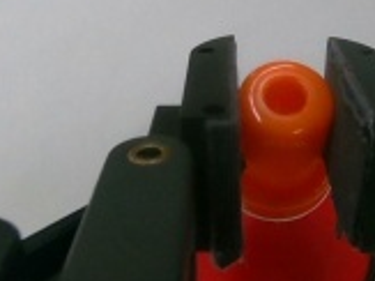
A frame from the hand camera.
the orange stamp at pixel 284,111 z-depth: 10.3 cm
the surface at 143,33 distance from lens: 20.9 cm
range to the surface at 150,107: 18.3 cm
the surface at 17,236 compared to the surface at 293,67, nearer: The surface at 17,236
